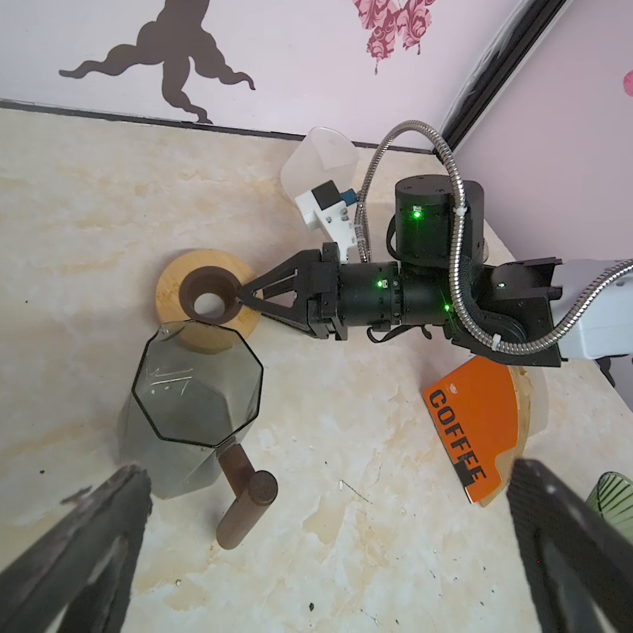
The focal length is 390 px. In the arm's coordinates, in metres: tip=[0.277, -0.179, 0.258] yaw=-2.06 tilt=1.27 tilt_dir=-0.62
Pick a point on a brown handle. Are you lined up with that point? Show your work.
Brown handle: pixel (256, 485)
Spot straight below the gripper: (171, 611)
Offset right in the picture ≈ 0.023 m
Offset up in the picture ≈ 0.047 m
Picture right, in the arm's axes = (cos(yaw), sin(yaw)) = (cos(-2.06), sin(-2.06)) = (-0.470, -0.883)
Picture up, in the arm's axes = (-sin(yaw), cos(yaw)) = (0.883, -0.470)
Move = offset right * picture right + offset up * picture up = 0.023 * (-0.470, -0.883) + 0.047 * (0.883, -0.470) = (0.031, -0.042) m
Goal = tip + move = (0.277, -0.179) + (0.031, -0.042) = (0.308, -0.221) m
Length of the move = sqrt(0.031^2 + (-0.042)^2) = 0.052 m
Lined up (within 0.02 m)? 0.052 >= 0.02, so no
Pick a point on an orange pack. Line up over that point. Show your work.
Orange pack: pixel (478, 409)
Spot straight below the gripper: (171, 611)
Offset right in the picture ≈ 0.252 m
Offset up in the picture ≈ 0.148 m
Picture right, in the arm's axes = (cos(yaw), sin(yaw)) = (cos(-2.06), sin(-2.06)) = (-0.470, -0.883)
Picture up, in the arm's axes = (-sin(yaw), cos(yaw)) = (0.883, -0.470)
Move = offset right * picture right + offset up * picture up = 0.252 * (-0.470, -0.883) + 0.148 * (0.883, -0.470) = (0.012, -0.292) m
Goal = tip + move = (0.277, -0.179) + (0.012, -0.292) = (0.289, -0.471) m
Length of the move = sqrt(0.012^2 + (-0.292)^2) = 0.292 m
Lined up already (within 0.02 m)? 0.292 >= 0.02, so no
